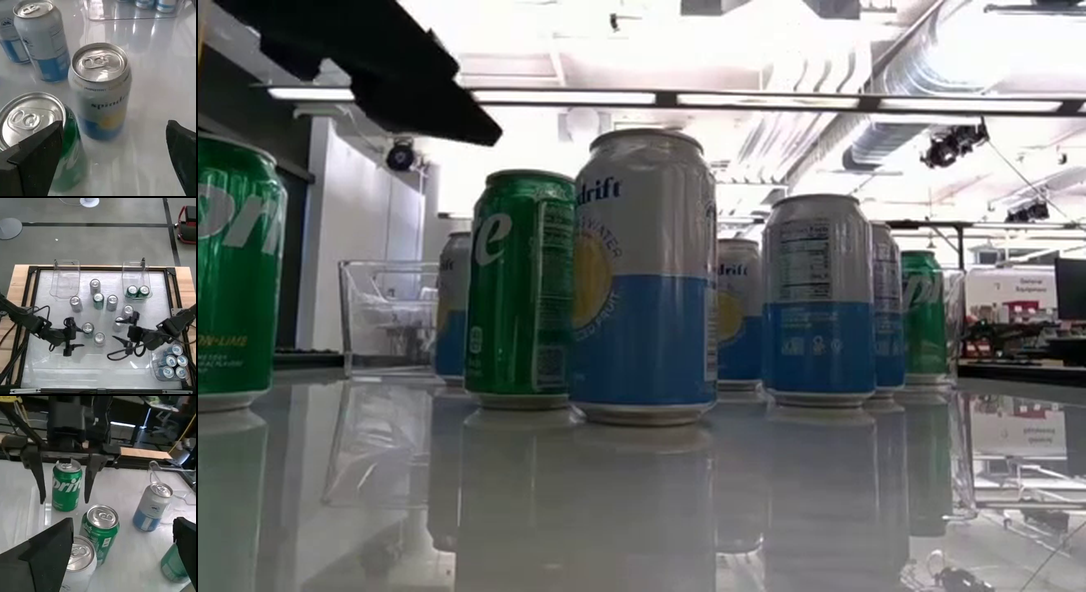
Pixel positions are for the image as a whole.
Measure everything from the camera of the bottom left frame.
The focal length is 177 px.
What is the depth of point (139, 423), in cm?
259.6
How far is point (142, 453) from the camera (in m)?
0.807
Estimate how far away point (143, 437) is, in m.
3.246
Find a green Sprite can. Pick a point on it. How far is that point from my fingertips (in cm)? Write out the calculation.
Where the fingertips would meet: at (125, 524), depth ≈ 10.9 cm
Green Sprite can: at (66, 485), depth ≈ 38.4 cm
Ahead = object depth - fingertip depth = 38.4 - 10.9 = 27.5 cm
Right of the fingertips ≈ -10.2 cm
Down from the fingertips ≈ -3.7 cm
Distance = √(ahead² + right² + down²) = √(27.5² + (-10.2)² + (-3.7)²) = 29.6 cm
